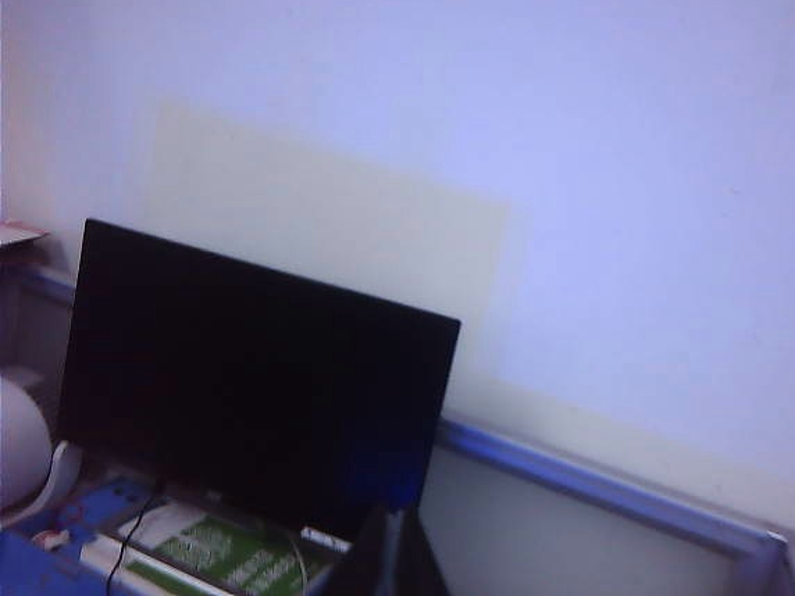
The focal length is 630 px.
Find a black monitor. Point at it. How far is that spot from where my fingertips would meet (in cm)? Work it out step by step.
Where the fingertips would meet: at (393, 506), depth: about 9.6 cm
Black monitor: at (252, 388), depth: about 80.7 cm
Ahead = object depth - fingertip depth = 80.7 - 9.6 = 71.1 cm
Right of the fingertips: about -24.6 cm
Down from the fingertips: about 12.6 cm
Straight-line distance = sqrt(ahead^2 + right^2 + down^2) = sqrt(71.1^2 + (-24.6)^2 + 12.6^2) = 76.3 cm
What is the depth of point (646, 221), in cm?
76.2
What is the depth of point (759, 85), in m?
0.71
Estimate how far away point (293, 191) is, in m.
0.90
